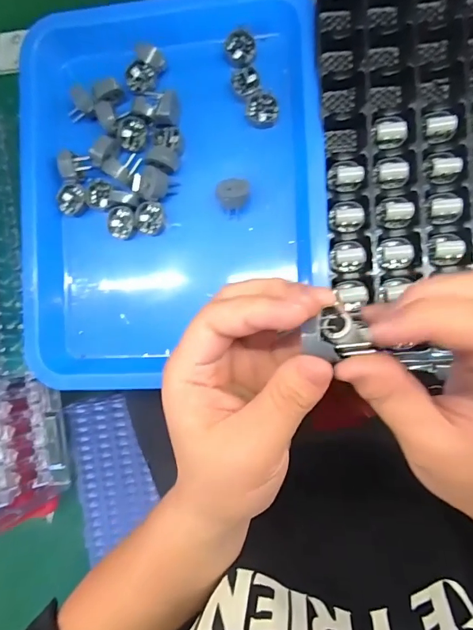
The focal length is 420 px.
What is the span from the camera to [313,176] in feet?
1.104

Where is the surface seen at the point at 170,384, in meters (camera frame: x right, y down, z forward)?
(-0.033, 0.035, 0.209)

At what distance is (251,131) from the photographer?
37.8cm

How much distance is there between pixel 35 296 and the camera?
0.371 m

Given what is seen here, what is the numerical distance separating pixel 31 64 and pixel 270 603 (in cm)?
45.8

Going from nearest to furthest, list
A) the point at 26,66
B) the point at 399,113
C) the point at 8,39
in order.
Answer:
the point at 399,113, the point at 26,66, the point at 8,39

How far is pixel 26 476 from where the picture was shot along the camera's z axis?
1.207 ft

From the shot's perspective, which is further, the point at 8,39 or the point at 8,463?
the point at 8,39

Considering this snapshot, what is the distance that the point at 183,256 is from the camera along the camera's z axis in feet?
1.279

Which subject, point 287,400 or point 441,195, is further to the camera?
point 441,195

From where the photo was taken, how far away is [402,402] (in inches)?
7.19

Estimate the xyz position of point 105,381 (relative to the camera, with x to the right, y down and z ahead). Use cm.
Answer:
(-12.0, 6.1, 38.3)

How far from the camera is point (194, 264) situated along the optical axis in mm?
391

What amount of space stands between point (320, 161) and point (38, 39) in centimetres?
27.1

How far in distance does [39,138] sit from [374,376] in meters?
0.358

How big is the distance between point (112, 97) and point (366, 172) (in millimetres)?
239

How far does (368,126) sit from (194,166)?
15.2 centimetres

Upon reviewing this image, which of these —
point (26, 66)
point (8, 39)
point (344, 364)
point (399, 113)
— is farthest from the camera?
point (8, 39)

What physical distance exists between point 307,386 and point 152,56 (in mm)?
328

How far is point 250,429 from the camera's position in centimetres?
19.1

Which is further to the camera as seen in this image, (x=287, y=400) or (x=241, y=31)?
(x=241, y=31)

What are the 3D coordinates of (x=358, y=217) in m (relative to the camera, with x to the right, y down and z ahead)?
(0.097, -0.078, 0.334)

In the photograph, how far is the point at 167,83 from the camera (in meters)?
0.384
